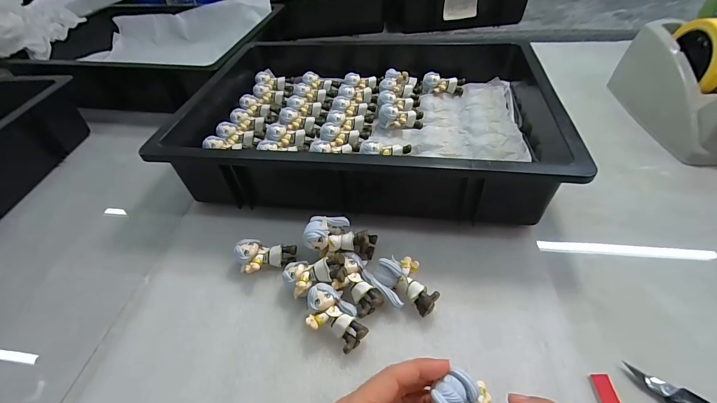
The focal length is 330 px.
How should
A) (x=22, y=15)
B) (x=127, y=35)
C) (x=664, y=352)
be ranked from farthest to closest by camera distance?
1. (x=127, y=35)
2. (x=22, y=15)
3. (x=664, y=352)

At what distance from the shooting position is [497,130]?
419 mm

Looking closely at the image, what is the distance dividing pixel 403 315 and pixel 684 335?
0.784 feet

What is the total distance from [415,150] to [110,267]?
14.89 inches

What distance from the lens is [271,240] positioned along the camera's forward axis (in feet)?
1.266

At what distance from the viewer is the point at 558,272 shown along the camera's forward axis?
32.5 centimetres

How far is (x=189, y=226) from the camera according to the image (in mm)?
398

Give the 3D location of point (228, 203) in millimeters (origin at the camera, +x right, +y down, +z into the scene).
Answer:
(-168, 3, 425)

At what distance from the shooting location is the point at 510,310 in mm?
299

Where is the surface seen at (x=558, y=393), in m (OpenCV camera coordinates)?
(0.154, 0.148, 0.253)

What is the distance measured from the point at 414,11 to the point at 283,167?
569mm

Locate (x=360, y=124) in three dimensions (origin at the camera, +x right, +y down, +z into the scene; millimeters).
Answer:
(2, -106, 451)

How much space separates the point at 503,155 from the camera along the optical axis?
0.401 meters

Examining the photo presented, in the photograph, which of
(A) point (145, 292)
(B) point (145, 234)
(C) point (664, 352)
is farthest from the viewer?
(B) point (145, 234)

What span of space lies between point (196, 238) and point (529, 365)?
359mm

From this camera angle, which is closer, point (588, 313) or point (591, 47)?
point (588, 313)

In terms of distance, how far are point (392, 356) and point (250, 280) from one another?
16.0cm

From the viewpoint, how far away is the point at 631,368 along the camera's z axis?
260mm

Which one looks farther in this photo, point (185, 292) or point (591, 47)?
point (591, 47)

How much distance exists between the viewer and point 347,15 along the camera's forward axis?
766 millimetres

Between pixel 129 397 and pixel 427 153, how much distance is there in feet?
1.251

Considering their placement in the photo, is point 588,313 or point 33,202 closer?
point 588,313

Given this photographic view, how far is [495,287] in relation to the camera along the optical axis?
31.7cm
